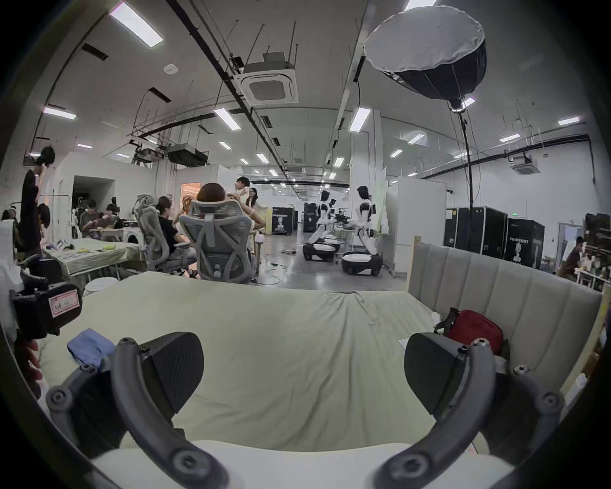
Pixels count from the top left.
depth of the surface at (439, 144)
A. 2.80 meters
B. 5.50 meters
-> B.
the surface at (248, 107) vs the surface at (218, 264), which is further away
A. the surface at (248, 107)
B. the surface at (218, 264)
-> A.
7 meters: is the surface at (362, 264) farther than that from the camera?
A. No
B. Yes
-> A.
